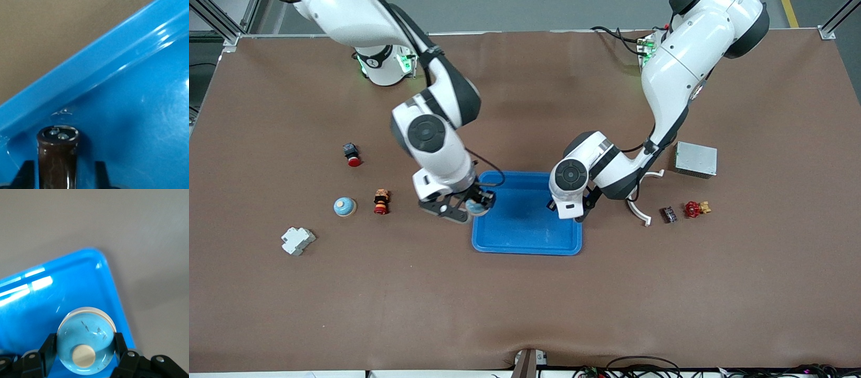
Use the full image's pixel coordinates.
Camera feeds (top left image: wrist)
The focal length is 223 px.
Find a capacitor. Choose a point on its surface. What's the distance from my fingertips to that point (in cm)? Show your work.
Where the fingertips would meet: at (63, 180), depth: about 16.4 cm
Capacitor: at (57, 172), depth: about 14.1 cm
Ahead = object depth - fingertip depth = 14.1 - 16.4 = -2.3 cm
Right of the fingertips: about -0.2 cm
Down from the fingertips: about -1.5 cm
Total distance = sqrt(ahead^2 + right^2 + down^2) = sqrt((-2.3)^2 + (-0.2)^2 + (-1.5)^2) = 2.8 cm
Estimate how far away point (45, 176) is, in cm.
14.3
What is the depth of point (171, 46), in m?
0.133
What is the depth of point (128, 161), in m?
0.159
